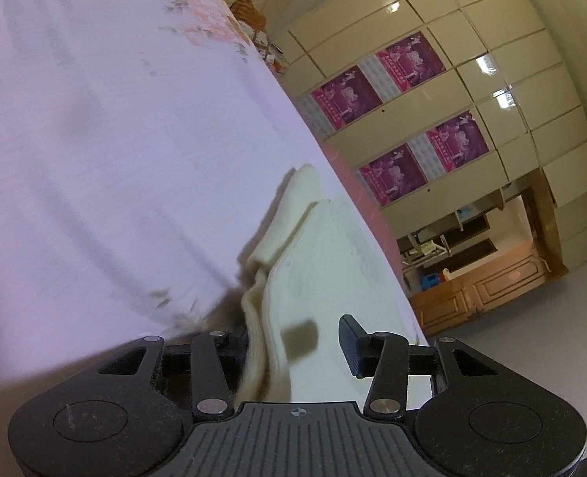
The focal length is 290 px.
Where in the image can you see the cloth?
[268, 325]

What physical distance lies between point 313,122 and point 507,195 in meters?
1.96

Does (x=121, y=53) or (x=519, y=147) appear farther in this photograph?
(x=519, y=147)

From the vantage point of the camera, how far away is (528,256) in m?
2.49

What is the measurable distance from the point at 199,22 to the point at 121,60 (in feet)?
0.44

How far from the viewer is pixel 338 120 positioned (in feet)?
7.20

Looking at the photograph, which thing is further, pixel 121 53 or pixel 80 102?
pixel 121 53

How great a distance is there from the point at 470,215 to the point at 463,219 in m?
0.08

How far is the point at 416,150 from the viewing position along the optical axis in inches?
84.48

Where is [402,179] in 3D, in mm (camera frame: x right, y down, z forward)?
(892, -492, 2282)

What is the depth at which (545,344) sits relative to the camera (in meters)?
1.76

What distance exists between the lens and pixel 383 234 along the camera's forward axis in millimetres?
1755

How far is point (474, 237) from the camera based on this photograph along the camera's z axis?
5.35 meters

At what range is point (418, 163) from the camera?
2.18 meters

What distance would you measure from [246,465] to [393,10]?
8.375 feet

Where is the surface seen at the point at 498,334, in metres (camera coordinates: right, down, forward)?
(1.990, 0.904, 2.251)

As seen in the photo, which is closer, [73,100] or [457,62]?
[73,100]

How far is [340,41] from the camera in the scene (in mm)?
1902
